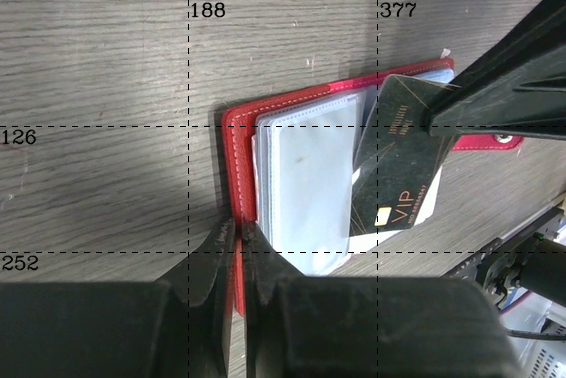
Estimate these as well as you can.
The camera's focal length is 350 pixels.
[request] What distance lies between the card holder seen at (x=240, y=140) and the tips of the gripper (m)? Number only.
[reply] 0.039
